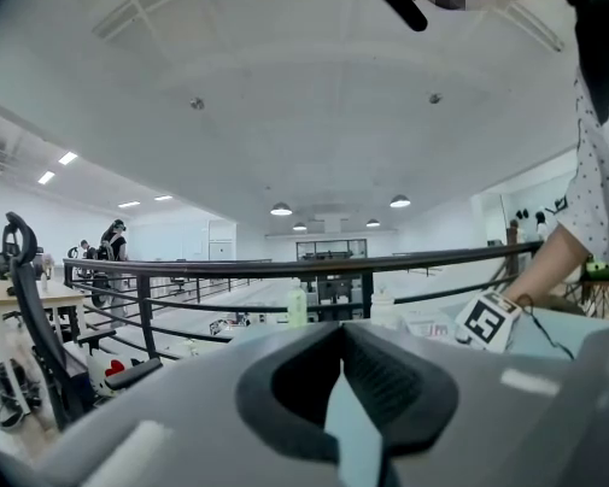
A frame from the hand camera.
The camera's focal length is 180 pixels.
- the spot at column 215, row 245 or the spot at column 321, row 283 farther away: the spot at column 321, row 283
- estimated 3D distance, the spot at column 215, row 245 to the spot at column 321, row 283: 520 cm
- the spot at column 198, row 115 → the spot at column 352, row 122 length: 283 cm
- lens-to-spot at column 321, row 185 distance: 550 cm
